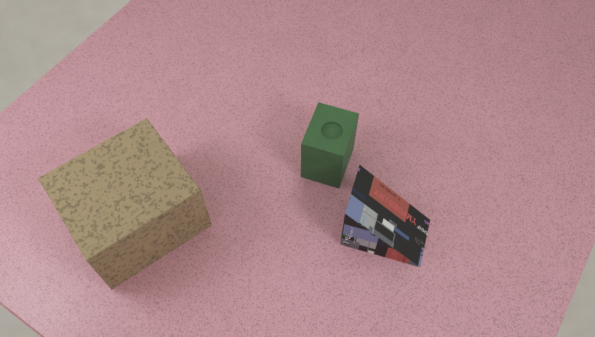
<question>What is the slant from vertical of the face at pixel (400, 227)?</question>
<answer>50 degrees</answer>
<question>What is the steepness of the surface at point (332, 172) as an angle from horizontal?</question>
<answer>90 degrees</answer>
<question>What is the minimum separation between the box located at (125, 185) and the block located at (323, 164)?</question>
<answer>0.122 metres</answer>
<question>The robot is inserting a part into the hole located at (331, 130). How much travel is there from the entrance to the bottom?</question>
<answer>0.004 metres</answer>
